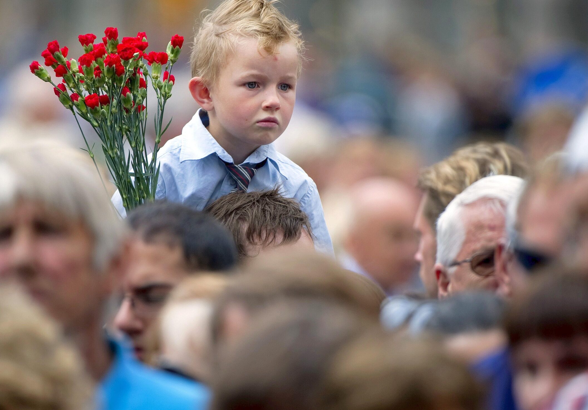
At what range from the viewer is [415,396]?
3.86 meters

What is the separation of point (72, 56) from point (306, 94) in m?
15.1

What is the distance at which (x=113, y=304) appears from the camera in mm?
6269

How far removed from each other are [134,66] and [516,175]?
5.54 feet

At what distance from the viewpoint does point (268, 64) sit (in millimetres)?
8429

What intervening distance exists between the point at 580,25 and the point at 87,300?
3220 cm

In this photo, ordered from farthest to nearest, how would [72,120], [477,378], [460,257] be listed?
1. [72,120]
2. [460,257]
3. [477,378]

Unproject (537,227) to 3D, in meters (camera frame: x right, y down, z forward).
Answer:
(0.66, 0.06, 5.74)

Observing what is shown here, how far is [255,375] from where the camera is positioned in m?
4.10

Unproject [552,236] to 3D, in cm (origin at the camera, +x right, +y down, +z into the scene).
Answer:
(69, 8, 568)

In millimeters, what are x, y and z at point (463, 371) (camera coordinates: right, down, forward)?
(322, 315, 4041)

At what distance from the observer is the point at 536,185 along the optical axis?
19.4 feet

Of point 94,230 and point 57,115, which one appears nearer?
point 94,230

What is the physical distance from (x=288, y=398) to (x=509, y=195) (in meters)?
3.51

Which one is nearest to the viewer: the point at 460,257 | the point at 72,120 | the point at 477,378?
the point at 477,378

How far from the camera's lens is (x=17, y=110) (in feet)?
66.9

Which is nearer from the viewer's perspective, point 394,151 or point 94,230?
point 94,230

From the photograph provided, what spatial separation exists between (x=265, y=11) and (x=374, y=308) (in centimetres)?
358

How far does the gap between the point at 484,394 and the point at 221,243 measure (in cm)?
220

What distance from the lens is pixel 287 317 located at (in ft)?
14.2

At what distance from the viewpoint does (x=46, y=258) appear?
16.6 ft

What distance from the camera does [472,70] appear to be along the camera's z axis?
31.3 meters

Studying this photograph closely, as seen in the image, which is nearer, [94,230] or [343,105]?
[94,230]
